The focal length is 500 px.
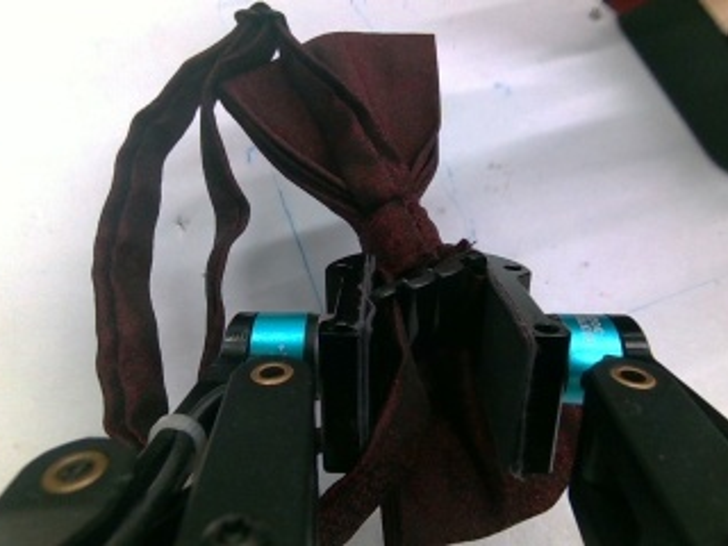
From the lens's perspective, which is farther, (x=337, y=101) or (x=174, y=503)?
(x=337, y=101)

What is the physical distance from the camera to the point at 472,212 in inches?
6.41

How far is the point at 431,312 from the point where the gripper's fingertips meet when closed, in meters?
0.02

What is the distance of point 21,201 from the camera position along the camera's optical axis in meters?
0.16

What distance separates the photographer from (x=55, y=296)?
0.487 ft

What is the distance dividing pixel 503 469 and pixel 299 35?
168 mm

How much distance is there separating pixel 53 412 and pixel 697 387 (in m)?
0.19

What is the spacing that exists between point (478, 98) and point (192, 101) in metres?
0.11

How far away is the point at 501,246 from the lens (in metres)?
0.16

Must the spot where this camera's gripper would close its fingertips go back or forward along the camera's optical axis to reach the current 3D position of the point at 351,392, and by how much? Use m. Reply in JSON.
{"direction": "back", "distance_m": 0.037}

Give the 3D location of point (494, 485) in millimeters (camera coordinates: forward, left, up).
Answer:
(85, -23, -37)

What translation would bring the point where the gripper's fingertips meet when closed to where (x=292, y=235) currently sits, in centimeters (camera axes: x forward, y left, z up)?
(4.5, 3.5, 1.9)

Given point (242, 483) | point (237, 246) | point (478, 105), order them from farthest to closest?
point (478, 105) → point (237, 246) → point (242, 483)

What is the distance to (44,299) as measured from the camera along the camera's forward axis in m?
0.15

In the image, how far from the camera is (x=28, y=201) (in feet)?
0.52

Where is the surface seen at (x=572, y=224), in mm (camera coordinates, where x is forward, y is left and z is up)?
(163, -70, 16)

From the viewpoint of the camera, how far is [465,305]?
0.303 feet

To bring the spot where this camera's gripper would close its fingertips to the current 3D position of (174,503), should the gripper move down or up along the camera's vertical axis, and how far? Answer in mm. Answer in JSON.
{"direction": "down", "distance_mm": 18}

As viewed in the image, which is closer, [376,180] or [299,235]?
[376,180]

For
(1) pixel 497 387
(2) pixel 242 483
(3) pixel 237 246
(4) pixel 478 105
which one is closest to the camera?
(2) pixel 242 483

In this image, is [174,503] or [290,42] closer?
[174,503]

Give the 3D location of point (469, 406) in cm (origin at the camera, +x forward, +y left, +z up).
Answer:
(8.9, -1.9, -2.4)

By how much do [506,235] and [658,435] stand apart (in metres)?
0.11

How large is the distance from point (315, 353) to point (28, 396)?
10.7 cm

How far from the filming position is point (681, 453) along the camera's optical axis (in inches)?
2.08

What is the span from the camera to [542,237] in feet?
0.53

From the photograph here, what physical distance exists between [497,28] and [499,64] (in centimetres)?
1.8
